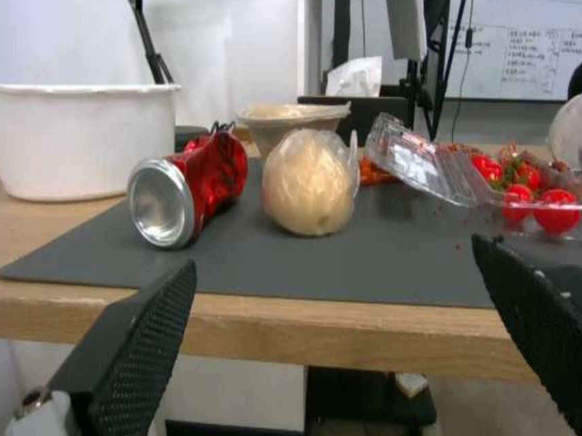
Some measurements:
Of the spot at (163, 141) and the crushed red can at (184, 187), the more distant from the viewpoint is the spot at (163, 141).
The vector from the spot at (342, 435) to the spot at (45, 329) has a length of 108 centimetres.
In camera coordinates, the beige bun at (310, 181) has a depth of 27 centimetres.
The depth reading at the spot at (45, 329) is 21 centimetres.
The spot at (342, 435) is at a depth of 110 centimetres.
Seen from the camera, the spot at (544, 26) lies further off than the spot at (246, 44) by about 153 centimetres.
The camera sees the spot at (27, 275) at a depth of 23 centimetres.
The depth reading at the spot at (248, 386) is 104 centimetres.
